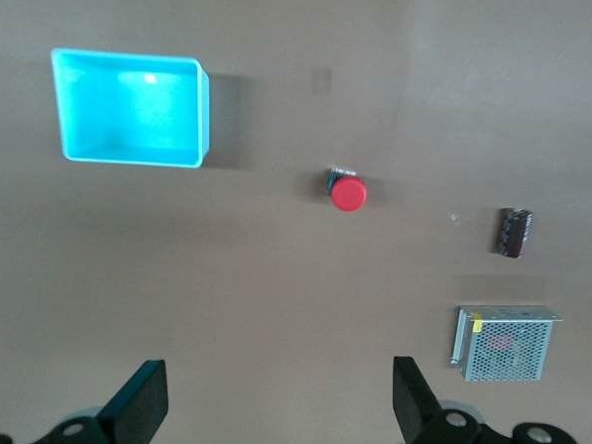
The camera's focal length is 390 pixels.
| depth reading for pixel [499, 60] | 17.6 inches. |
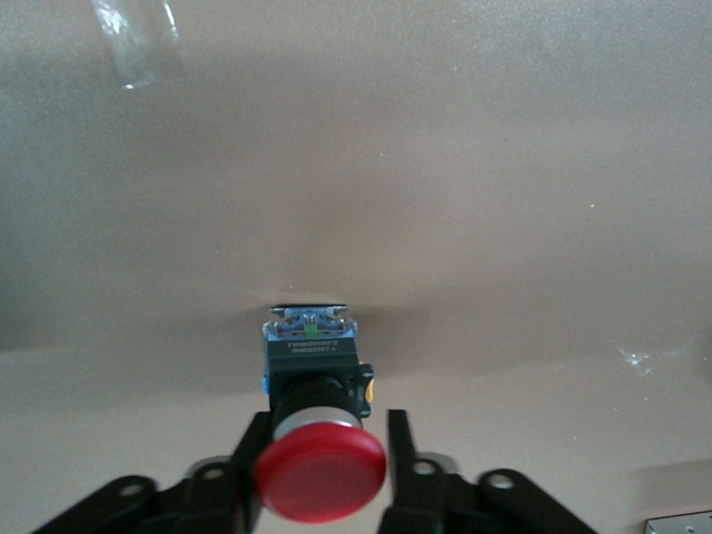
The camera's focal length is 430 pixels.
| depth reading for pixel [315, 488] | 4.9 inches. |
